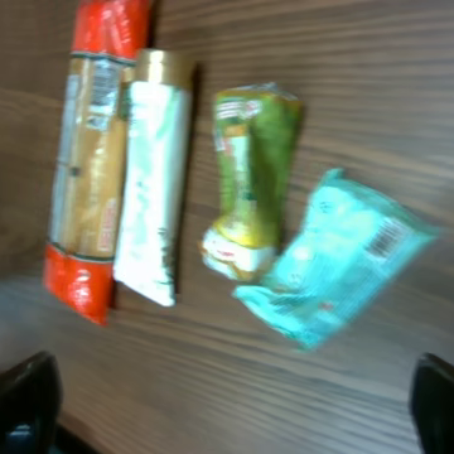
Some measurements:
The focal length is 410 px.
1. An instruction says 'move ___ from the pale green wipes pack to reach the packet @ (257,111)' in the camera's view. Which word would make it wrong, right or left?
Right.
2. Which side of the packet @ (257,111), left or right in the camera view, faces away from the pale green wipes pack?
Left.
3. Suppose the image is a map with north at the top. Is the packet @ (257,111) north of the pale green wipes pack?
Yes.
